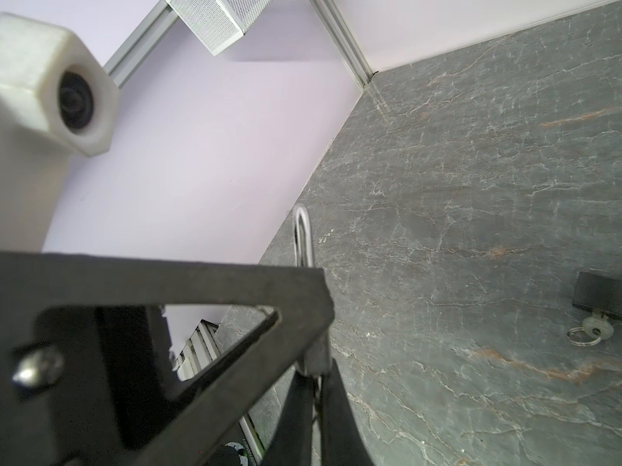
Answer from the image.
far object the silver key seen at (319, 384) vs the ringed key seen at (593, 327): The ringed key.
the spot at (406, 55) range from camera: 58.8 centimetres.
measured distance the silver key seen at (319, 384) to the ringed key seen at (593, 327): 25.7 centimetres.
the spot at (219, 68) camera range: 51.7 centimetres.
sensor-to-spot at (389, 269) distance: 36.1 centimetres.
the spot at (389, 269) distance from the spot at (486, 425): 17.7 centimetres.
